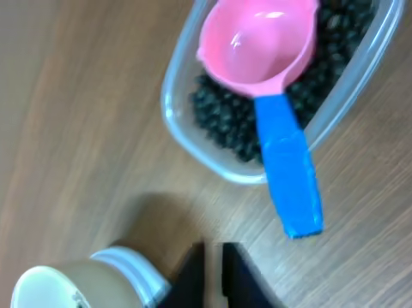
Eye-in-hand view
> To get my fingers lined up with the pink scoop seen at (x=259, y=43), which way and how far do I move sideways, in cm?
right 2.9 centimeters
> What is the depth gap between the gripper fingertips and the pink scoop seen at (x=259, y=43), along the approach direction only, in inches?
approx. 5.6 inches
